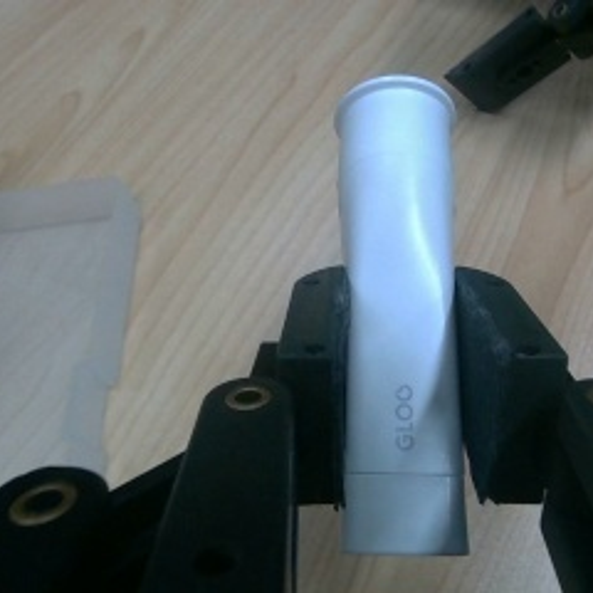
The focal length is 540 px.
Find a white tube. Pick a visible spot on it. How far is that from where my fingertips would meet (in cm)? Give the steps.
Where the fingertips would meet: pixel (397, 327), depth ≈ 11.2 cm
White tube: pixel (399, 285), depth ≈ 8.8 cm
Ahead = object depth - fingertip depth = 8.8 - 11.2 = -2.4 cm
Right of the fingertips ≈ -0.2 cm
Down from the fingertips ≈ -0.8 cm
Straight-line distance = √(ahead² + right² + down²) = √((-2.4)² + (-0.2)² + (-0.8)²) = 2.5 cm
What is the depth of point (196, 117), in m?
0.23
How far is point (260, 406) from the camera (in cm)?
6.9
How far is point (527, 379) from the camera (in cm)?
7.1
